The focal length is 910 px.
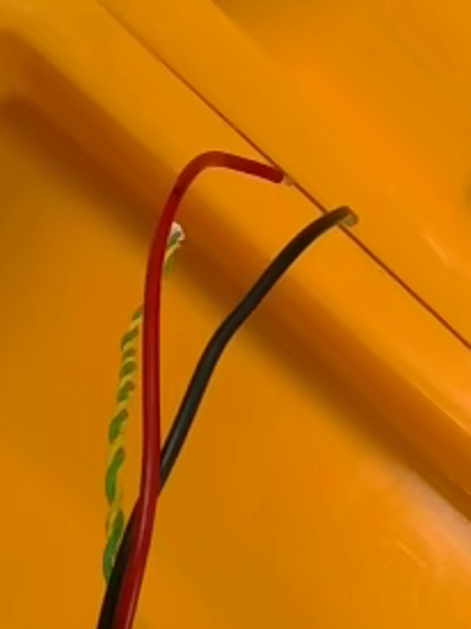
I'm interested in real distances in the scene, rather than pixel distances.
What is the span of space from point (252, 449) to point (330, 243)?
3.52 inches

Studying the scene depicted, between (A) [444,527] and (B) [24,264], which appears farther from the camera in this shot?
(A) [444,527]

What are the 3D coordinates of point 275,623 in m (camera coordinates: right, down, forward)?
(0.013, 0.098, 0.282)

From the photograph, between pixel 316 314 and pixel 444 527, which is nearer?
pixel 316 314

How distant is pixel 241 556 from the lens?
0.910ft

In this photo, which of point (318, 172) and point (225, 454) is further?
point (225, 454)

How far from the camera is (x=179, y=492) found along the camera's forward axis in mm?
272

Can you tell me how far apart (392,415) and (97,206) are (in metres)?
0.10

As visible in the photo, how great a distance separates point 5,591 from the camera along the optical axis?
0.869 feet

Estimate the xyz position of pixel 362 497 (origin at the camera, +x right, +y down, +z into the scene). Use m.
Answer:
(0.039, 0.057, 0.282)

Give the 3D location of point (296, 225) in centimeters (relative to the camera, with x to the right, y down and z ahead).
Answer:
(1.2, -1.8, 20.4)

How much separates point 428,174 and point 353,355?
7.4cm

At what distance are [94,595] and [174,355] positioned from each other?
0.260 ft

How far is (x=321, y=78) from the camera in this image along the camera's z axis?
0.27 metres

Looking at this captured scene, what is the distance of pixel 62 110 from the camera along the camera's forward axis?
0.22 metres

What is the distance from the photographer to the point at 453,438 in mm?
226

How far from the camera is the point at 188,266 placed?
0.863 ft

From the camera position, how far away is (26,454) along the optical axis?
0.26 metres

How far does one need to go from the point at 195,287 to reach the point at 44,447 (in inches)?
2.54

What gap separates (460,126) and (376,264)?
8.4cm

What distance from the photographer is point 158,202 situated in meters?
0.23

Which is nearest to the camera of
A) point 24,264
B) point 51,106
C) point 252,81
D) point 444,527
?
point 252,81

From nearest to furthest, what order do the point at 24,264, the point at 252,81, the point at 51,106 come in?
the point at 252,81 → the point at 51,106 → the point at 24,264
